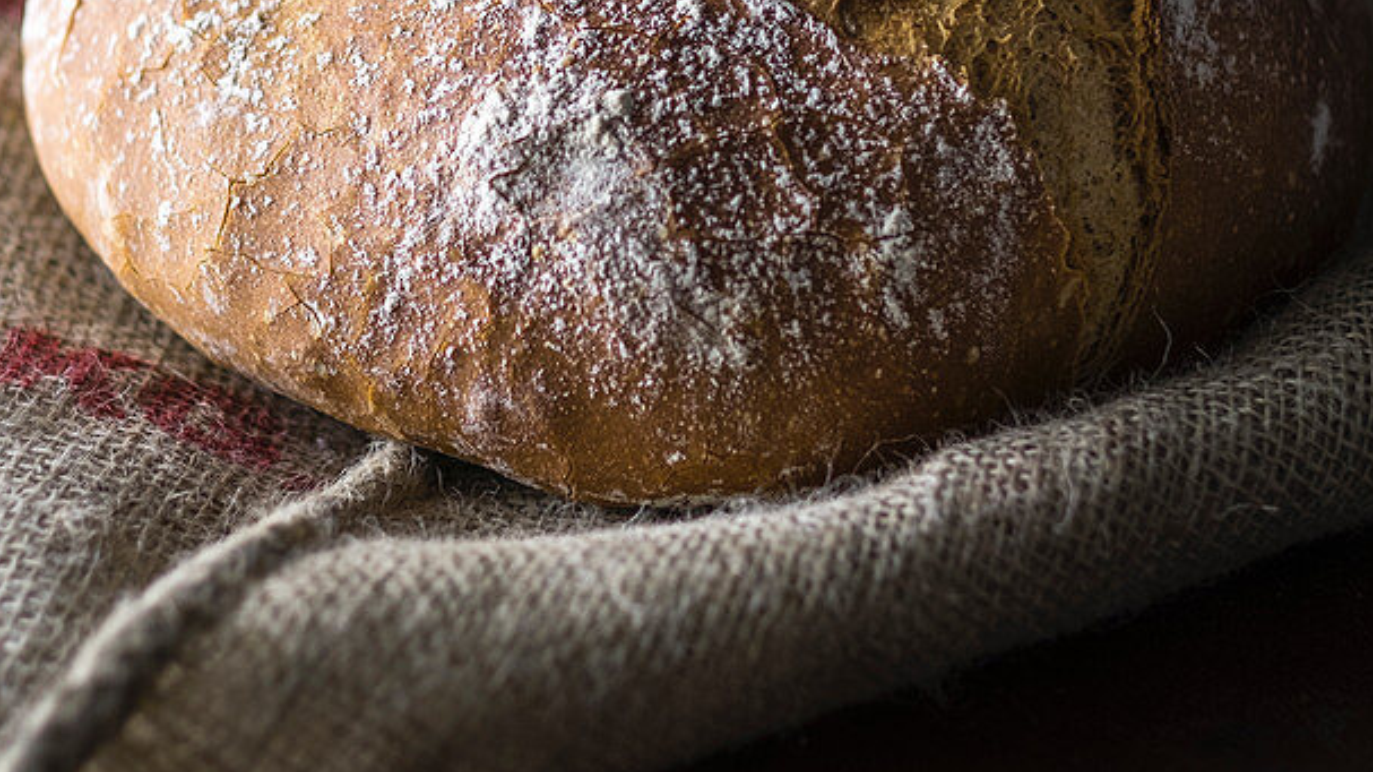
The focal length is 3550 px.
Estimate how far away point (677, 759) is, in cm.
51.9
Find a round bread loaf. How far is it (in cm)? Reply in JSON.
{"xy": [695, 12], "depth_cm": 55.5}
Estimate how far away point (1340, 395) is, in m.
0.558
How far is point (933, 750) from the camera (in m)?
0.531
